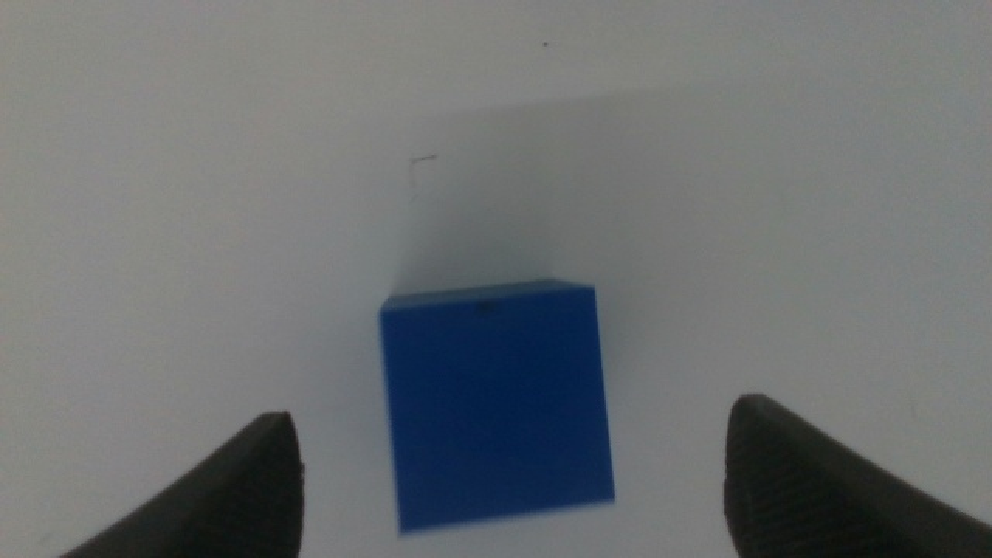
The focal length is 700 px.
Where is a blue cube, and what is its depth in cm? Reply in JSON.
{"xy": [490, 347], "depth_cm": 16.7}
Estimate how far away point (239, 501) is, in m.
0.096
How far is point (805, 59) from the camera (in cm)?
23.0
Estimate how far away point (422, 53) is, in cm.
21.3
